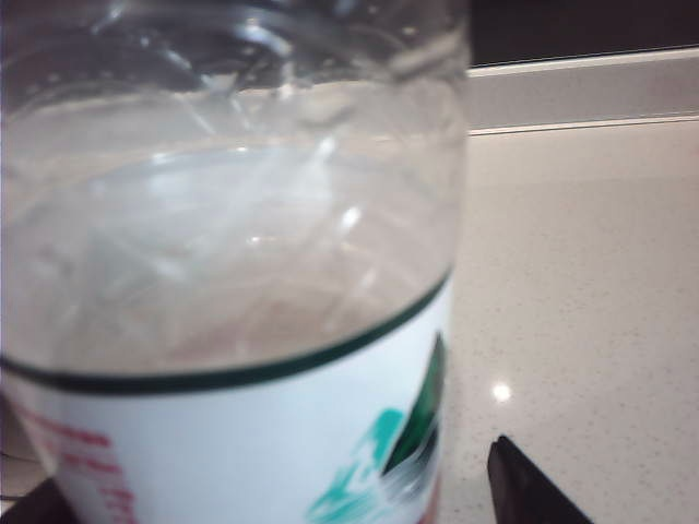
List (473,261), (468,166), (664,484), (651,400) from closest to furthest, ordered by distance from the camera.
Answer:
(664,484) → (651,400) → (473,261) → (468,166)

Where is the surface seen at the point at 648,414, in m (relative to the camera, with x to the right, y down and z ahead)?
(0.111, 0.059, 0.190)

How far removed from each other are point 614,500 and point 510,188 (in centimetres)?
25.0

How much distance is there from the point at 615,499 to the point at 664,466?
24mm

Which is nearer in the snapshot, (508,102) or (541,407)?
(541,407)

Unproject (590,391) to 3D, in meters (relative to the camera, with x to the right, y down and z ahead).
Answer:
(0.096, 0.053, 0.204)

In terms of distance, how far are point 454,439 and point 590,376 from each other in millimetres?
67

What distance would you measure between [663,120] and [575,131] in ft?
0.246

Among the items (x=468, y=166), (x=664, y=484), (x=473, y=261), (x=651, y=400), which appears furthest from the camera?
(x=468, y=166)

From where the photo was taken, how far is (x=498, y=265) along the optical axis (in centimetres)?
28.8

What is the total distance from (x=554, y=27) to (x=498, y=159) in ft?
0.428

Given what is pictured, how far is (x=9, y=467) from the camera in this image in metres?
0.205

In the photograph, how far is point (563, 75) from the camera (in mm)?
436

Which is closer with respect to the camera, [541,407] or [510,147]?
[541,407]

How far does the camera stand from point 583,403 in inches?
7.82

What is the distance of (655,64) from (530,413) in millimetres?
370

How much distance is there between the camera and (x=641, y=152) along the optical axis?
40.0cm

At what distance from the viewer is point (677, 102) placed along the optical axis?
43.5 cm

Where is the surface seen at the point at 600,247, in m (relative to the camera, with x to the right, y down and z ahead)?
(0.143, -0.008, 0.292)

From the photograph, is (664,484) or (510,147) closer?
(664,484)

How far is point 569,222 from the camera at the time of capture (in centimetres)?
32.1

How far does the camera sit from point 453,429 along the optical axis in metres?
0.196

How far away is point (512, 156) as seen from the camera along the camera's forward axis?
42.5cm
